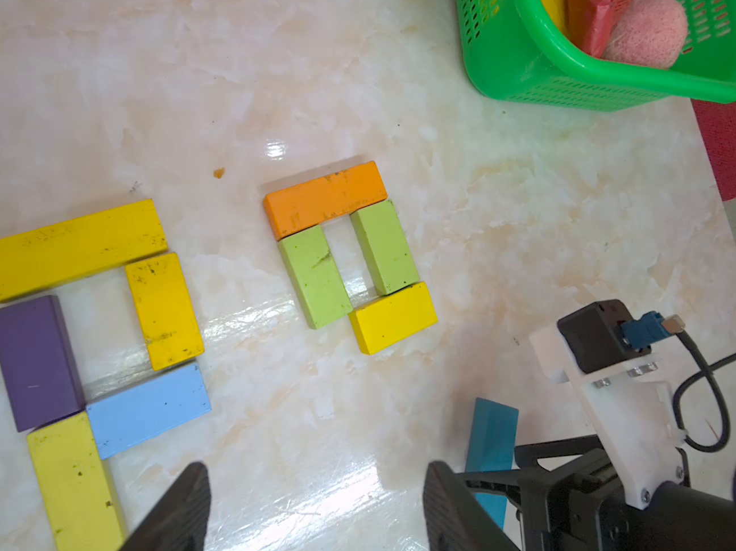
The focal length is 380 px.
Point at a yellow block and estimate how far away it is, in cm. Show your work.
Position in the image: (29, 262)
Edges: (62, 222), (79, 278)
Apparent size = sqrt((79 - 62)^2 + (278 - 222)^2) = 59 px
Real size ≈ 3.0 cm
Distance from the camera = focal length * real size / apparent size = 380 * 3.0 / 59 = 19.3 cm
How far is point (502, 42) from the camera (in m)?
0.282
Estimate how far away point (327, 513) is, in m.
0.250
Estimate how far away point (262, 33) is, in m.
0.279
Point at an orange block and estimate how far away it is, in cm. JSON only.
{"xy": [333, 195], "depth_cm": 26.5}
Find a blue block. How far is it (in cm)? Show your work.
Position in the image: (165, 401)
Edges: (137, 384), (159, 434)
Apparent size = sqrt((159 - 137)^2 + (434 - 384)^2) = 55 px
Real size ≈ 2.9 cm
Distance from the camera = focal length * real size / apparent size = 380 * 2.9 / 55 = 20.0 cm
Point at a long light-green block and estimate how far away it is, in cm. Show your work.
Position in the image: (306, 252)
Edges: (298, 233), (333, 321)
Apparent size = sqrt((333 - 298)^2 + (321 - 233)^2) = 95 px
Real size ≈ 5.9 cm
Distance from the camera = focal length * real size / apparent size = 380 * 5.9 / 95 = 23.6 cm
